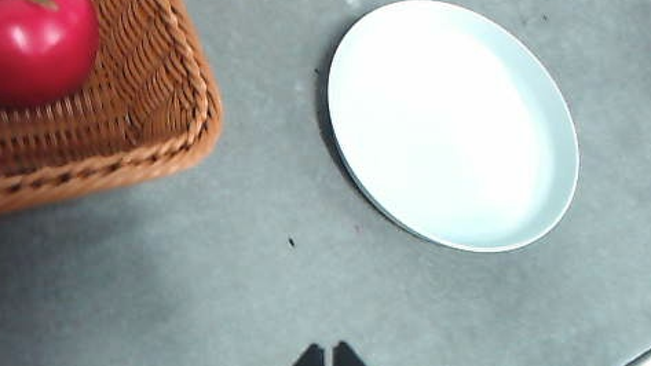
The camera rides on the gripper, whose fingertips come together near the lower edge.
From the hand camera's perspective, the glossy red tomato is offset from the gripper centerline by 41 mm up.
The lateral move that lines the hand up with the glossy red tomato is 139 mm left.
Measured left/right from the fingertips, the plate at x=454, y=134 sits 85 mm right.
